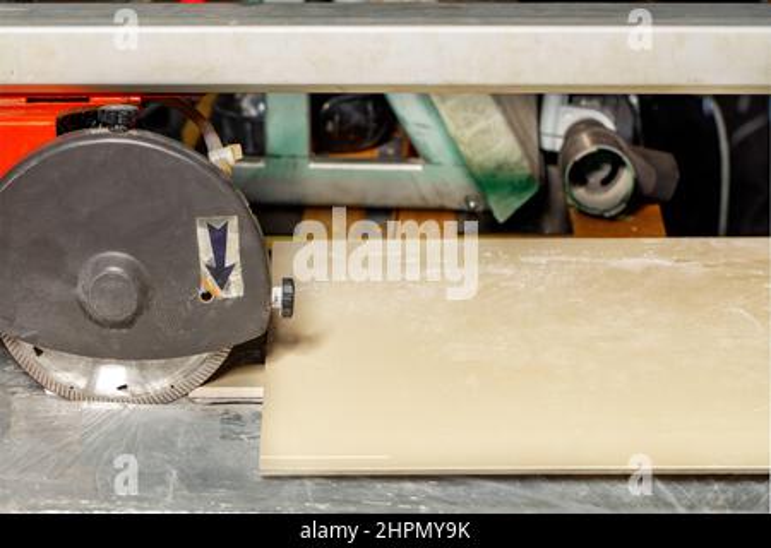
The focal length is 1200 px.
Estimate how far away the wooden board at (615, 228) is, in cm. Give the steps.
Endpoints: (570, 224), (663, 220)
Physical span ≈ 13.0 cm
Span in the image = √((663 - 570)² + (224 - 220)²) = 93 px
Distance from the camera = focal length × physical span / span in the image = 1200 × 13.0 / 93 = 167.7 cm
